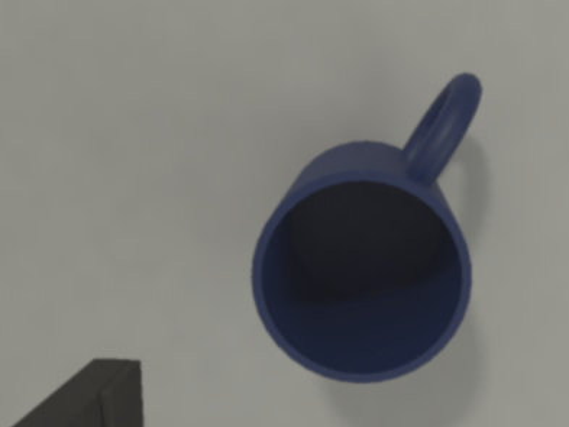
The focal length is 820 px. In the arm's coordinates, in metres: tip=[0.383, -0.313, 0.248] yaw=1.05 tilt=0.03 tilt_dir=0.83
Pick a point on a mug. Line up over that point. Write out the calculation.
Mug: pixel (369, 252)
Spot straight below the gripper: (387, 230)
Gap right in the image ≈ -0.007 m
Gap up in the image ≈ -0.010 m
Image right, in the arm's axes = (cos(yaw), sin(yaw)) = (cos(1.05), sin(1.05)) = (0.498, 0.867)
Image up, in the arm's axes = (-sin(yaw), cos(yaw)) = (-0.867, 0.498)
Move = gap right * image right + gap up * image up = -0.007 * (0.498, 0.867) + (-0.010) * (-0.867, 0.498) = (0.005, -0.011) m
New position = tip + move = (0.383, -0.313) + (0.005, -0.011) = (0.388, -0.324) m
Distance to move = sqrt(0.005^2 + (-0.011)^2) = 0.012 m
Lined up before the move (within 0.02 m)? 0.012 < 0.02, so yes
